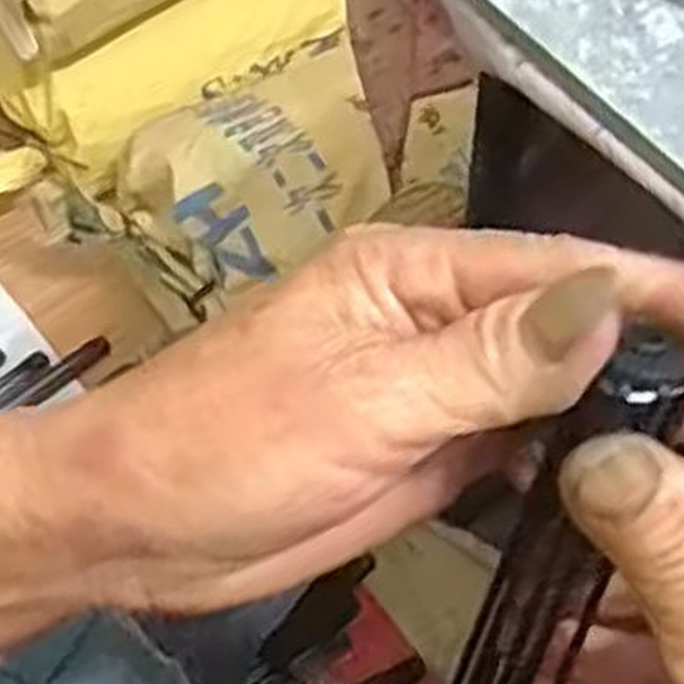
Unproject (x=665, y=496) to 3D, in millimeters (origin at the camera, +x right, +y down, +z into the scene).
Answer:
(61, 29, 219)

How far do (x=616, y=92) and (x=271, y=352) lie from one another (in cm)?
22.6

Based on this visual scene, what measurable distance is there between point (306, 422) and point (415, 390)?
0.021 m

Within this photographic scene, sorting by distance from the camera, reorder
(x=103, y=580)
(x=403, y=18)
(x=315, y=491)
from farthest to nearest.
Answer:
(x=403, y=18) > (x=103, y=580) > (x=315, y=491)

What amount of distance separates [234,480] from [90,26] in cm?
105.8

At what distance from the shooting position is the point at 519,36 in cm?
42.3

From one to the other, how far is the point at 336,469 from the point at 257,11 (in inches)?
46.18

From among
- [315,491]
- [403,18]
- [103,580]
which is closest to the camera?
[315,491]

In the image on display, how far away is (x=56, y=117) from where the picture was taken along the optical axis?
50.21 inches

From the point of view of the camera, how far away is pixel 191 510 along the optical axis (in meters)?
0.223

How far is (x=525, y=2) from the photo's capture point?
1.382 ft

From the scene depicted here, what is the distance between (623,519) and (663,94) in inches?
8.94

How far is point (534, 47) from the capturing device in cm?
41.9

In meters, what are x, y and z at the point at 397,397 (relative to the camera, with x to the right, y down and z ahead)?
(0.011, 0.010, 0.218)

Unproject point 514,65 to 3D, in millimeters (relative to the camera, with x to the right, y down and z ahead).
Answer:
(64, -103, 428)

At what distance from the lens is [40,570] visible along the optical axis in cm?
24.4

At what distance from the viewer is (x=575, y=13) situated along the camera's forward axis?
0.420 meters

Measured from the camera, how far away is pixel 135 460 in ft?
0.742

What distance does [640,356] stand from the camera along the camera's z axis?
214mm

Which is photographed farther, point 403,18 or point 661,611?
point 403,18

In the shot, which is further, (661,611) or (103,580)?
(103,580)

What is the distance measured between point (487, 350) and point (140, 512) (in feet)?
0.241

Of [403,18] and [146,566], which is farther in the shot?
[403,18]
